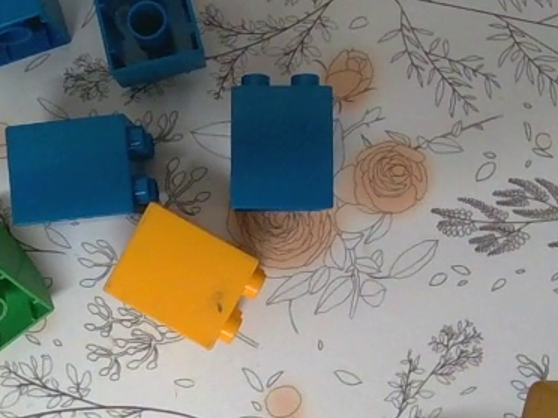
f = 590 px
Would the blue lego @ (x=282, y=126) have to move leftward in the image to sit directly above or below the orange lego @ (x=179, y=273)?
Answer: yes
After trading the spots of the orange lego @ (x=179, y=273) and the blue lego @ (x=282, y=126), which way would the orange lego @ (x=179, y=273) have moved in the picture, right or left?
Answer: right
